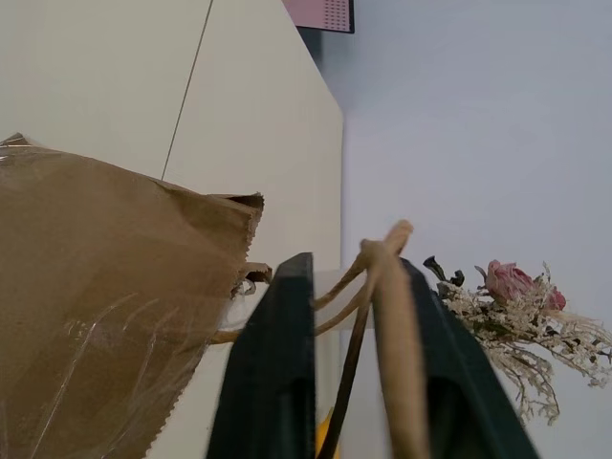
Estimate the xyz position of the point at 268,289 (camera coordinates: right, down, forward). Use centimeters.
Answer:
(-0.7, 1.3, 8.1)

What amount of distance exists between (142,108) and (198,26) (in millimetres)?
139

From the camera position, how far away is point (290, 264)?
0.280ft

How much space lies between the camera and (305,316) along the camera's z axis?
7.0 centimetres

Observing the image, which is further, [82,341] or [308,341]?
[82,341]

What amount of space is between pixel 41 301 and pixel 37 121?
0.16 meters

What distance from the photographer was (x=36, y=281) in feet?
0.39

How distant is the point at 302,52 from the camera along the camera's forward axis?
2.131 feet

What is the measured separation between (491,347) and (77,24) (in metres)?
0.45

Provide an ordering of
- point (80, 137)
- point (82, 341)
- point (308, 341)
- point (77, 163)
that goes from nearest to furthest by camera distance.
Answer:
point (308, 341), point (82, 341), point (77, 163), point (80, 137)

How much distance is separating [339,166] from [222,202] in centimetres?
63.8

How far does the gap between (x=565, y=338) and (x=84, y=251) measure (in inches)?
16.71

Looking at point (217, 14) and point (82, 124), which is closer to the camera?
point (82, 124)

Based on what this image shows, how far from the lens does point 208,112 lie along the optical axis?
0.38m

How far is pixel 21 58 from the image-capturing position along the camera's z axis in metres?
0.22

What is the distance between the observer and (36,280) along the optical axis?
11.8 cm

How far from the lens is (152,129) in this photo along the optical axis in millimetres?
306

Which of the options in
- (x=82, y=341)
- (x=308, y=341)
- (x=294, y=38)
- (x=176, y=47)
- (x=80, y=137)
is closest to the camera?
(x=308, y=341)

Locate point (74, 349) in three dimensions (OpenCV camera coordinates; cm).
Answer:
(-6.4, 3.4, 10.6)

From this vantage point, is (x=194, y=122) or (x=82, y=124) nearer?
(x=82, y=124)

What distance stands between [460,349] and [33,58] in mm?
273

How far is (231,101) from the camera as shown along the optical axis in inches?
16.65

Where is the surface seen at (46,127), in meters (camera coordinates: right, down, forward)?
(-0.153, -0.061, 0.224)
